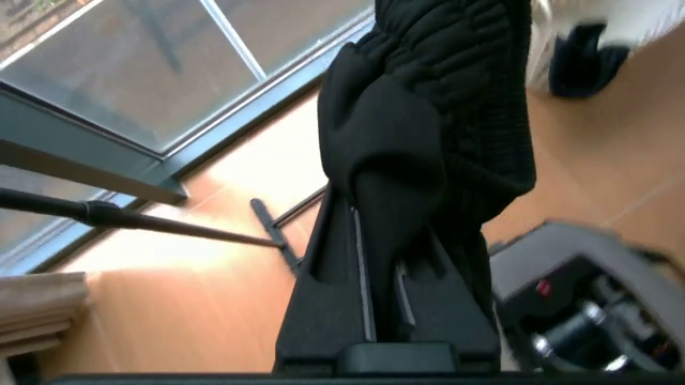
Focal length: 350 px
<question>i need the depth for the point at <274, 241>
(Unit: m) Leave out the unit.</question>
<answer>1.12</answer>
<question>What is the distance between the camera and the point at <150, 255>? (Unit: m) Leave out the unit.</question>
<answer>1.32</answer>
<question>Could you tell me how far apart the point at <643, 73> and the point at <224, 138> really are? (Unit: m) Leave out the unit.</question>
<answer>1.46</answer>
<question>At what distance from the camera does the point at <528, 313> appear? (Unit: m) Leave out the unit.</question>
<answer>0.76</answer>
<question>Give me the depth of the point at <643, 73>. (Unit: m) Leave out the unit.</question>
<answer>1.14</answer>
<question>Roughly how far is the point at <528, 313> from the point at <158, 250> in the actual scene? (Unit: m) Leave out the unit.</question>
<answer>1.24</answer>
<question>Could you check if the point at <158, 250> is closer to the camera than 3.1 meters? Reply YES or NO.</question>
<answer>YES</answer>
<question>What is the Euclidean distance between the point at <150, 255> and the point at <302, 164>? (Unit: m) Leave out the unit.</question>
<answer>0.68</answer>
